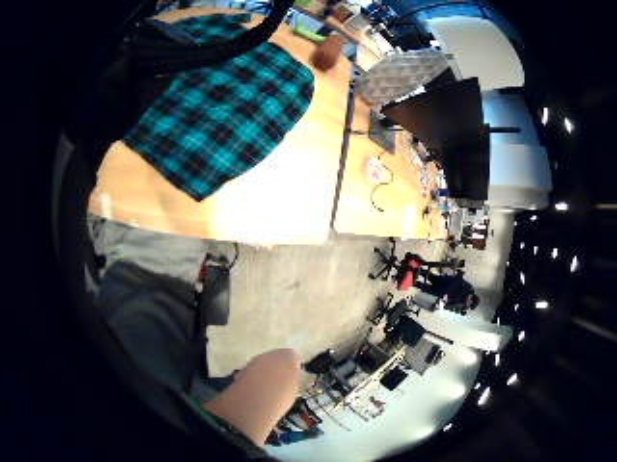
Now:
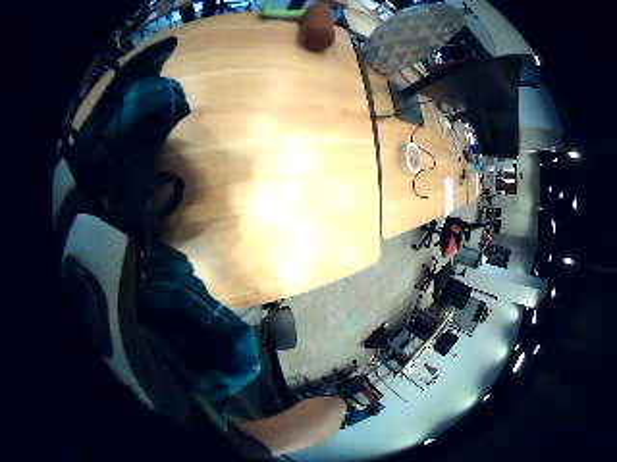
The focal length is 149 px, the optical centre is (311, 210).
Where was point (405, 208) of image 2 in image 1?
[360, 212]
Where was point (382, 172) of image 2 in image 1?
[344, 172]
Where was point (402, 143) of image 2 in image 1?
[368, 157]
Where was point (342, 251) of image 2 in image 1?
[293, 209]
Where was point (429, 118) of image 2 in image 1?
[400, 149]
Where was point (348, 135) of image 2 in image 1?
[322, 131]
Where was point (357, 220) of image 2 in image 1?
[312, 190]
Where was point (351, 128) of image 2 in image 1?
[326, 127]
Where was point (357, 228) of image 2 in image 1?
[311, 196]
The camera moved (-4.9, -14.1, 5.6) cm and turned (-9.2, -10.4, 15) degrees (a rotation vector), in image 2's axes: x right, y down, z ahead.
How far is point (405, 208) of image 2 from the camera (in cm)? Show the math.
Same point in image 1: (360, 212)
Lens distortion: too large to triangulate
Depth ≈ 44.7 cm
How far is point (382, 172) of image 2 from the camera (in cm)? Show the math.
Same point in image 1: (344, 172)
Lens distortion: small
Corrected for the turn = (344, 172) rotated by (9.2, 10.4, -15) degrees = (361, 130)
Shift in y = 130 - 172 = -42 px
Pixels from centre = 130 - 210 = -80 px
Depth = (focal length × move down - pixels from centre × move ahead) / shift = (149 × (-14.1) - (-80) × 5.6) / (-42) = (-2100.9 - (-448)) / (-42) = -1652.9 / (-42) = 39.4 cm
